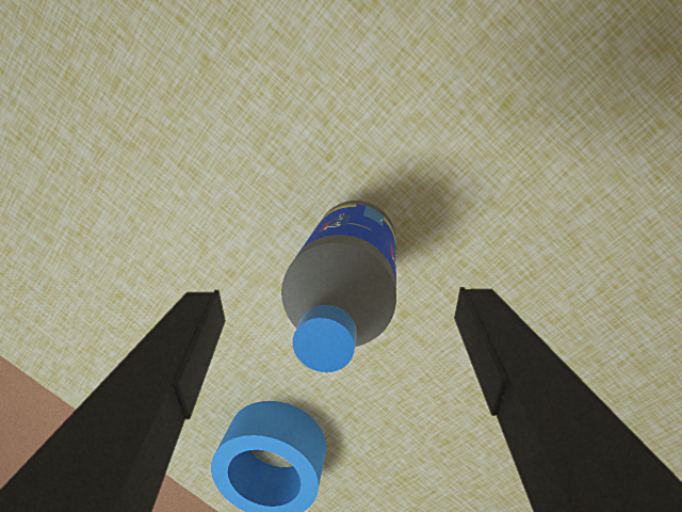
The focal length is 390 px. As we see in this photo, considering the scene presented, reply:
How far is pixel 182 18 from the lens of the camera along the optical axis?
0.298 meters

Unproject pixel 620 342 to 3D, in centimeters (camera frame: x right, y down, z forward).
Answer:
(24.7, 7.7, 34.2)

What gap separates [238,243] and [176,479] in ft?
1.076

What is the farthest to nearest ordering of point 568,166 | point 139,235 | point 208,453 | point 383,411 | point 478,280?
point 208,453 → point 383,411 → point 139,235 → point 478,280 → point 568,166

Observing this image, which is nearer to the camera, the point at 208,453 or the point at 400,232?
the point at 400,232

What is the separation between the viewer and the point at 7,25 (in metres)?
0.317

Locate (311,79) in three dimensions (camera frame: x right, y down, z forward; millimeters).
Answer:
(-23, -137, 301)

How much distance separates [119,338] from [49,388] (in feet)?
0.425

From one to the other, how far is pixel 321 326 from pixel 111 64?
0.965 ft

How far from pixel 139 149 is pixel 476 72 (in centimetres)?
28.5

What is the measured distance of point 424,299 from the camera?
0.352m

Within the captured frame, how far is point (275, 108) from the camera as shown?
1.023 ft

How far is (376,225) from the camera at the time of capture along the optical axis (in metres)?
0.277

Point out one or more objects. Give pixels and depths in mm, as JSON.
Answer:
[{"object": "bottle", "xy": [341, 285], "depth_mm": 203}]

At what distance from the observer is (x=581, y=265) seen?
0.323 meters

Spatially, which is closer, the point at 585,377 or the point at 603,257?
the point at 603,257

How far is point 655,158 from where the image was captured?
0.289 meters

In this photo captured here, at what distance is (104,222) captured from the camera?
0.367 meters
